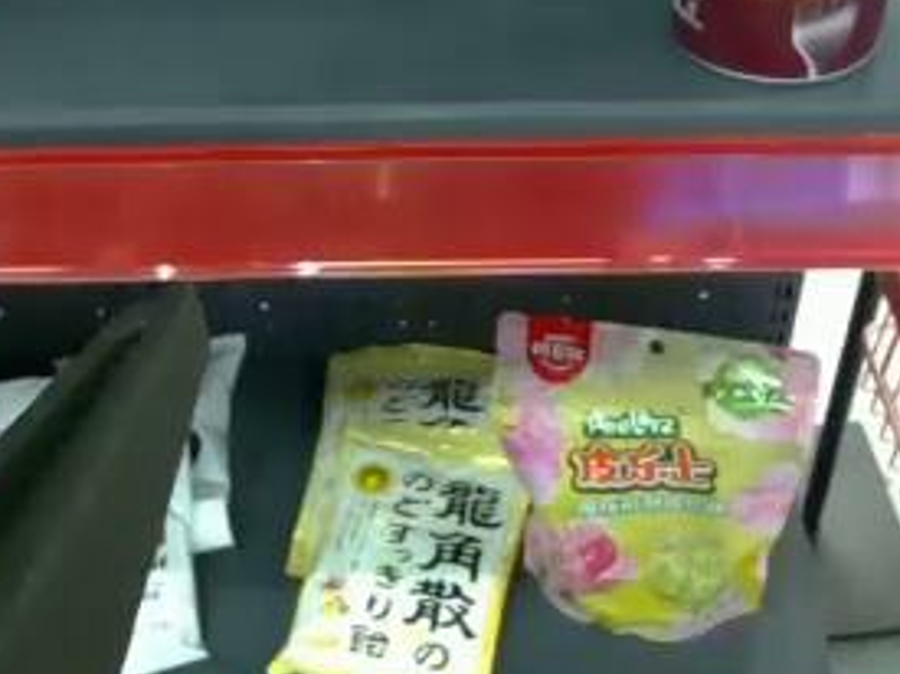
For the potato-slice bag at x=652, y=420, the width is 15 centimeters.
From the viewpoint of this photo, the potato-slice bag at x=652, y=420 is 57 centimeters away.
